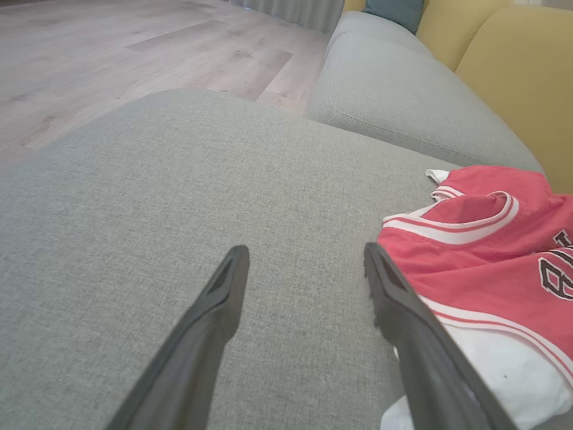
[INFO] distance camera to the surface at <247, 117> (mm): 379
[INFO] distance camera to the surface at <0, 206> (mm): 213
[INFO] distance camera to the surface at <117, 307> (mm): 168
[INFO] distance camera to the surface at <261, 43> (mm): 2191
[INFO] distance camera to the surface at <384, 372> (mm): 165
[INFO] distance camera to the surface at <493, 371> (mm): 153
